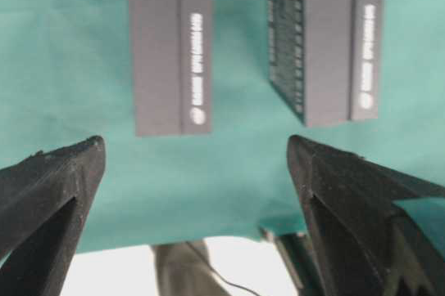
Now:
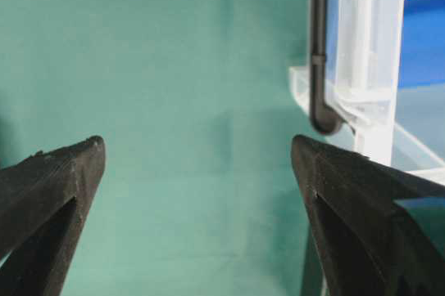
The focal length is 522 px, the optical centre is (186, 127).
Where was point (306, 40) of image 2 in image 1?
out of view
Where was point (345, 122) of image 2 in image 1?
out of view
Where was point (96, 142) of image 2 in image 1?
on the gripper
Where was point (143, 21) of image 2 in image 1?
out of view
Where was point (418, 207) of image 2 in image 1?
on the gripper
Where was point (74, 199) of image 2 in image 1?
on the gripper
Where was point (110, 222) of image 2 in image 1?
out of view
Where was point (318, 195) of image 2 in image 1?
on the gripper
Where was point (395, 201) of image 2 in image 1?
on the gripper
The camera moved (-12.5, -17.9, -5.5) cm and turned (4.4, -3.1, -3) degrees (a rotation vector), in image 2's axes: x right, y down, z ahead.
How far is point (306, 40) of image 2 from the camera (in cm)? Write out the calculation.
Match in image 1: out of view, so can't triangulate
Estimated depth ≈ 40.4 cm
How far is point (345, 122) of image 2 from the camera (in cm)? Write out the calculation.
Match in image 1: out of view, so can't triangulate
Estimated depth ≈ 30.3 cm
